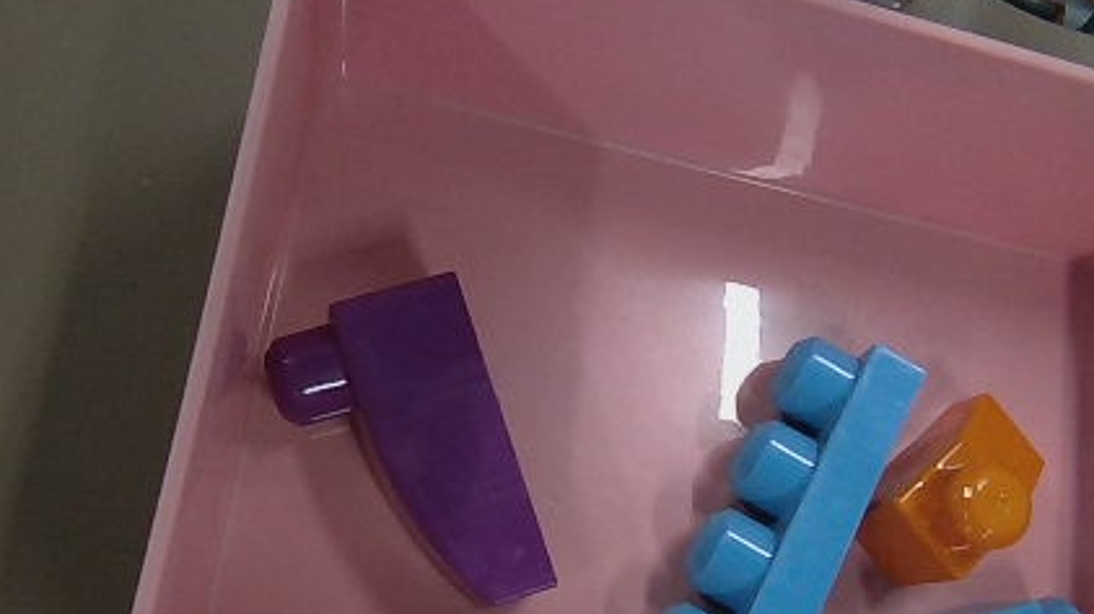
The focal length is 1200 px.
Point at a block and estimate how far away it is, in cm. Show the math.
Position in the image: (766, 560)
Edge pixels: (734, 509), (843, 556)
Span in pixels = √((843 - 734)² + (556 - 509)²) = 119 px
Physical span ≈ 3.5 cm
Distance from the camera = focal length × physical span / span in pixels = 1200 × 3.5 / 119 = 35.3 cm
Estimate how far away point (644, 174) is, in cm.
40.1
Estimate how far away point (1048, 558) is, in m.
0.411
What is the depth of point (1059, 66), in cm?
33.2
